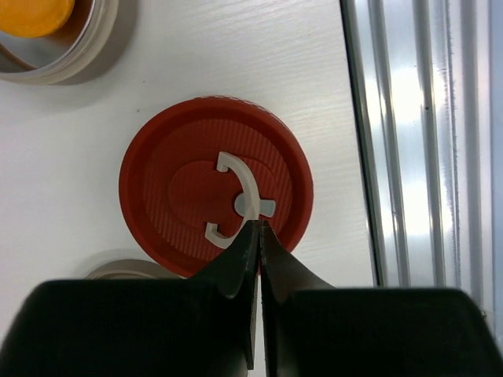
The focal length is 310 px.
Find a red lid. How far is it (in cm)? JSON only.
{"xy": [174, 192], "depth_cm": 18.1}
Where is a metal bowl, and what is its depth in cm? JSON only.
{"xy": [23, 63], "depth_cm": 20.8}
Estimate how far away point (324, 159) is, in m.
0.236
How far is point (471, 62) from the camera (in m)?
0.213
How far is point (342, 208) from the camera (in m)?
0.246
